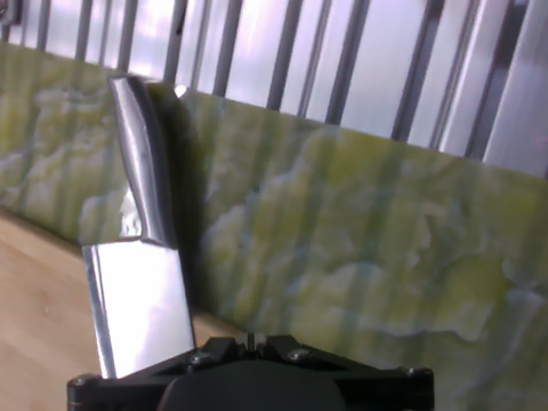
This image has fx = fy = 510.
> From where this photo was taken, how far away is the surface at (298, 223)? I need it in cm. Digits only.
32
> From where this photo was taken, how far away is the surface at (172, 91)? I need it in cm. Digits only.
35
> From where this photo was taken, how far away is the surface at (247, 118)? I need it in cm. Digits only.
33
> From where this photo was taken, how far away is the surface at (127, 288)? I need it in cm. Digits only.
35
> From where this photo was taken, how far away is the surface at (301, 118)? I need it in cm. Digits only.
31
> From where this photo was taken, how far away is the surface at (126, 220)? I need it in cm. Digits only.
37
